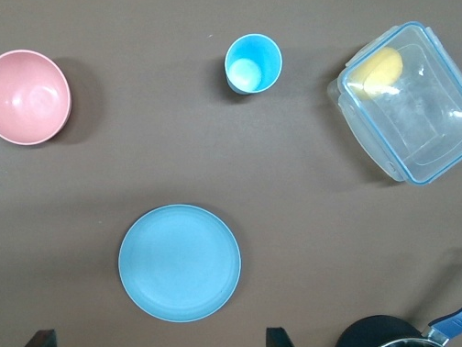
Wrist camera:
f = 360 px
<question>Need the left-right offset of the blue plate at pixel (180, 263) wrt the fingertips. Use mm. Just the number. Use signs: + is left.</question>
<answer>-4</answer>
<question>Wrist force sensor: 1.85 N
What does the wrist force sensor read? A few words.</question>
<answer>1.85 N</answer>
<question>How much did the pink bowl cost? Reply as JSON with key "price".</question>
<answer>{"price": "can't tell from the photo"}</answer>
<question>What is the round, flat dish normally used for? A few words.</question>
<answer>Serving food</answer>
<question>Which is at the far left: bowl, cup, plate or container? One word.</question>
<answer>Bowl</answer>
<question>From the fingertips, how far forward (along the gripper axis) is the blue plate at pixel (180, 263)? Use mm. Just the number.</question>
<answer>430</answer>
